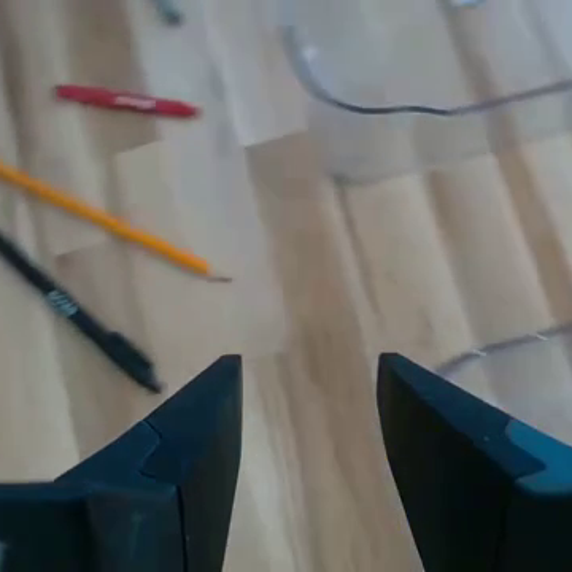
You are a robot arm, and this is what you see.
Pushing it toward the image centre, which direction does the red crayon at (127, 104) go: left or right? right
If a marble started at the red crayon at (127, 104) and rolled straight toward the left edge of the photo, would it cross the photo's centre line? no
Of the two upright gridlines in a rule-of-thirds overlay, which one, left or right, is more distant from the orange pencil at (75, 202)? right
After spinning the image a half circle, would the orange pencil at (75, 202) lie right or left of centre? right
Sweeping your gaze up the frame from its lower edge, which would you notice first, the orange pencil at (75, 202) or the black pen at (67, 307)? the black pen
A puck slides from the black pen at (67, 307) horizontally toward the left border of the image. Will it go over the image's central vertical line? no
